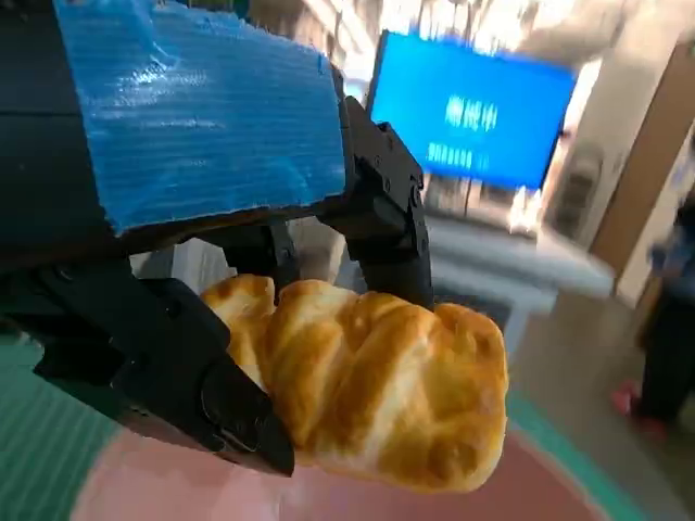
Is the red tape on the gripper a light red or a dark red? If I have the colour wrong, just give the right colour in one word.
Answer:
Blue
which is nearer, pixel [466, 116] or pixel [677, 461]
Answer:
Pixel [466, 116]
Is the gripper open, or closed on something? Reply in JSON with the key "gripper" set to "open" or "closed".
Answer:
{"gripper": "closed"}
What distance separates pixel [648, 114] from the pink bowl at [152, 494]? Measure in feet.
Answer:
16 ft
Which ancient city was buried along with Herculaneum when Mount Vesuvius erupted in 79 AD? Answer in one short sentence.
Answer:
Pompeii was buried by that eruption.
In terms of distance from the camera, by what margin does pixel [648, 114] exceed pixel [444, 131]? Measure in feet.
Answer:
9 ft
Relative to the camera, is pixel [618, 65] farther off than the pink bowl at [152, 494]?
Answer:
Yes
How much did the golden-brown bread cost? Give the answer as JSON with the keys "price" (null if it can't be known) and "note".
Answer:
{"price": null, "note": "The photo doesn't show what the bread cost."}
